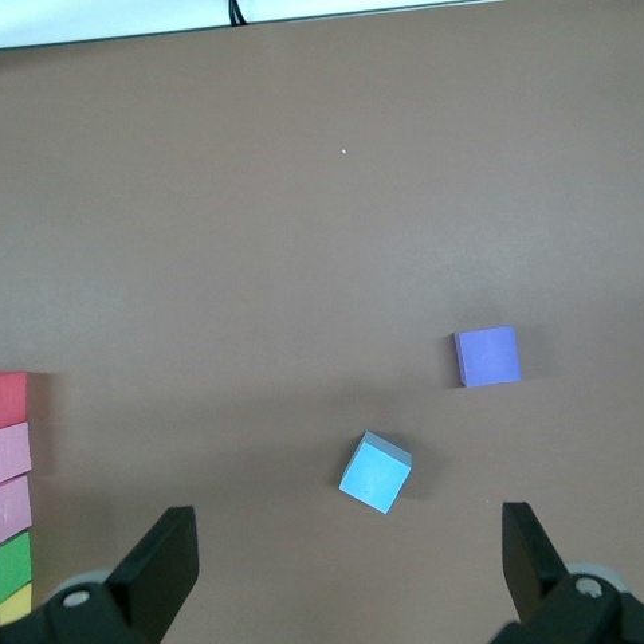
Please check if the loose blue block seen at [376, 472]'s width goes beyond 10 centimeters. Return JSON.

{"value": false}

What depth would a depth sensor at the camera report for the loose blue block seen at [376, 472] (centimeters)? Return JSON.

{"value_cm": 56.6}

